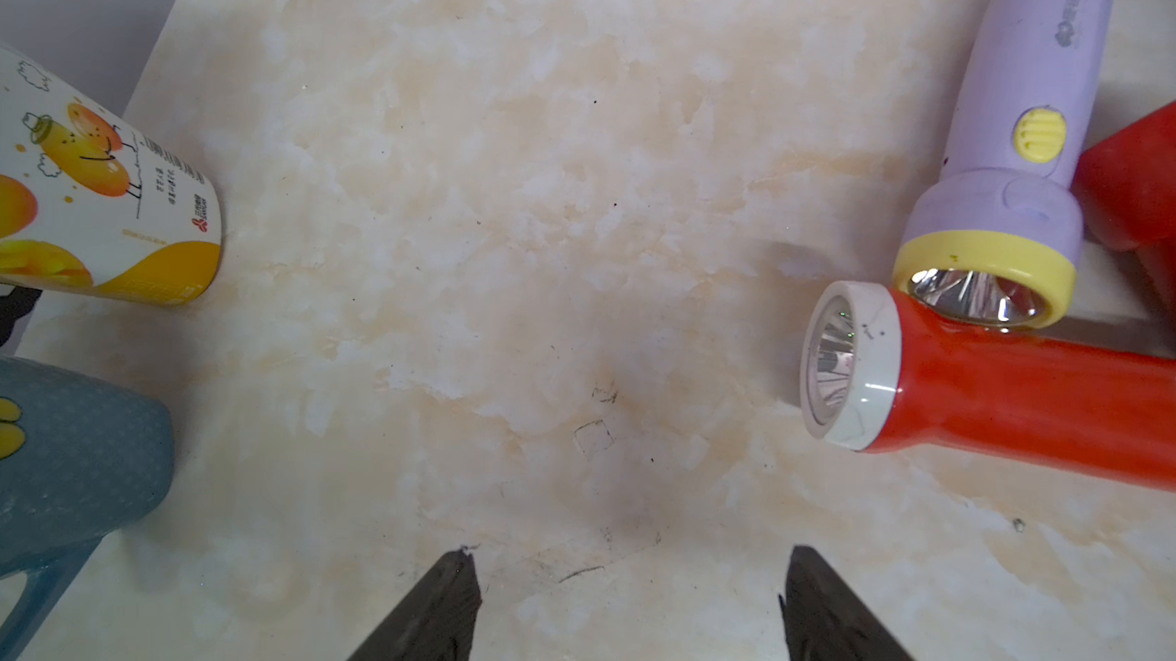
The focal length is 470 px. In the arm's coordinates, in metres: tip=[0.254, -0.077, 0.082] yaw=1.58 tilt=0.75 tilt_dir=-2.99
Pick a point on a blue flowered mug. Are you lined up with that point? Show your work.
Blue flowered mug: at (79, 494)
Where the gripper would land if lowered straight down: (647, 529)
Offset right in the picture: about -0.191 m
Offset up in the picture: about 0.013 m
Picture right, in the arm's axes = (cos(yaw), sin(yaw)) = (cos(1.58), sin(1.58)) = (-0.009, 1.000)
Picture up, in the arm's axes = (-sin(yaw), cos(yaw)) = (-1.000, -0.009)
Move = offset right * picture right + offset up * picture up = -0.191 * (-0.009, 1.000) + 0.013 * (-1.000, -0.009) = (-0.011, -0.191) m
Goal = tip + move = (0.254, -0.077) + (-0.011, -0.191) = (0.243, -0.268) m
Length of the move = sqrt((-0.011)^2 + (-0.191)^2) = 0.191 m
Lined up (within 0.02 m)? 0.191 >= 0.02, so no
